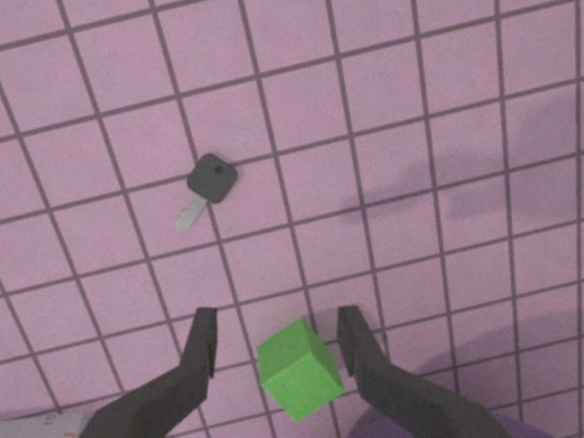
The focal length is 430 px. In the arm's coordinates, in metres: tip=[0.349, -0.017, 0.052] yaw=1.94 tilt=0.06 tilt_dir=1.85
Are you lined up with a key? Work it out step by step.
Key: pixel (206, 187)
Where the gripper would land: (261, 247)
Offset right in the picture ≈ -0.027 m
Offset up in the picture ≈ 0.033 m
Picture right, in the arm's axes = (cos(yaw), sin(yaw)) = (cos(1.94), sin(1.94)) = (-0.361, 0.933)
Picture up, in the arm's axes = (-sin(yaw), cos(yaw)) = (-0.933, -0.361)
Move = offset right · picture right + offset up · picture up = -0.027 · (-0.361, 0.933) + 0.033 · (-0.933, -0.361) = (-0.021, -0.037) m
Target = tip + move = (0.349, -0.017) + (-0.021, -0.037) = (0.328, -0.054) m
Length of the move = √((-0.021)² + (-0.037)²) = 0.043 m
Lined up (within 0.02 m)? 0.043 ≥ 0.02, so no
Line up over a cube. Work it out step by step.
Cube: pixel (298, 370)
Where the gripper would land: (261, 247)
Offset right in the picture ≈ 0.015 m
Offset up in the picture ≈ -0.051 m
Picture right, in the arm's axes = (cos(yaw), sin(yaw)) = (cos(1.94), sin(1.94)) = (-0.361, 0.933)
Picture up, in the arm's axes = (-sin(yaw), cos(yaw)) = (-0.933, -0.361)
Move = offset right · picture right + offset up · picture up = 0.015 · (-0.361, 0.933) + (-0.051) · (-0.933, -0.361) = (0.042, 0.032) m
Target = tip + move = (0.349, -0.017) + (0.042, 0.032) = (0.391, 0.015) m
Length of the move = √(0.042² + 0.032²) = 0.053 m
Lined up to begin with (within 0.02 m)? 0.053 ≥ 0.02, so no
